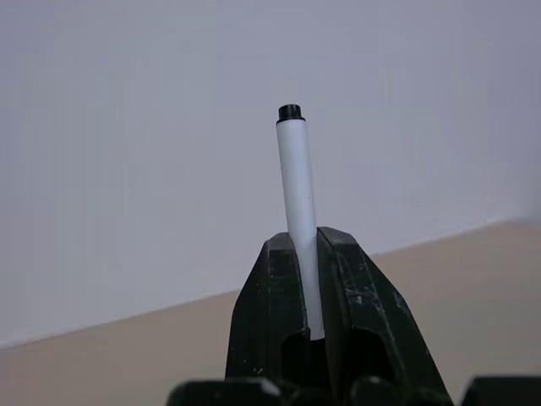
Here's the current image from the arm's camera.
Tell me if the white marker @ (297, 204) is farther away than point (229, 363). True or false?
true
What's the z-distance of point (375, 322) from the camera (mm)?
It's 61 mm away.
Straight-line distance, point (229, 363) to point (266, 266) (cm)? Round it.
About 2 cm, straight-line.
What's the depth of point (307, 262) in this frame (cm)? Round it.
9 cm, roughly.
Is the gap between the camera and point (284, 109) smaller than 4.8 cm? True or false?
false
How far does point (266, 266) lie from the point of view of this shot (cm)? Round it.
Maybe 7 cm.
